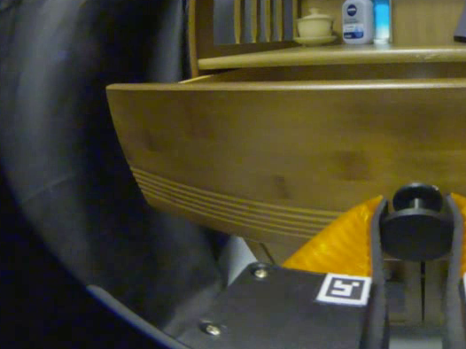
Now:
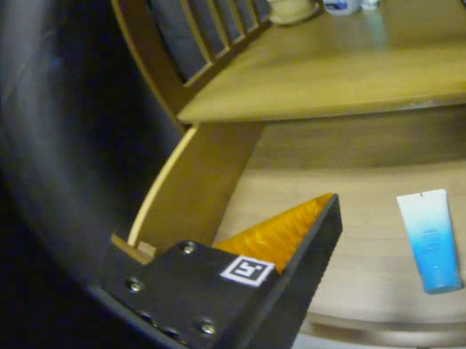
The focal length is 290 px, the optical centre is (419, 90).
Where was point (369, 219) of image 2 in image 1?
hidden
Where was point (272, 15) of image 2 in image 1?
[296, 36]
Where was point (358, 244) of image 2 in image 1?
hidden
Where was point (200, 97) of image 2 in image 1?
[221, 56]
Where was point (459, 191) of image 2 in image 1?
hidden
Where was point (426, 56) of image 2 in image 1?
[428, 46]
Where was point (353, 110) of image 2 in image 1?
[363, 57]
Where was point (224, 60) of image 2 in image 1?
[249, 47]
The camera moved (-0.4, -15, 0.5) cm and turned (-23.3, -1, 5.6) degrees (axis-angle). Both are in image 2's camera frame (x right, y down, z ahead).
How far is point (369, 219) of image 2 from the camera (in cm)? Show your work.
In image 1: hidden, so can't triangulate
Estimated depth ≈ 26.5 cm
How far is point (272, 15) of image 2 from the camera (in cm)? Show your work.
In image 1: (296, 36)
Lens distortion: too large to triangulate
Estimated depth ≈ 44.5 cm
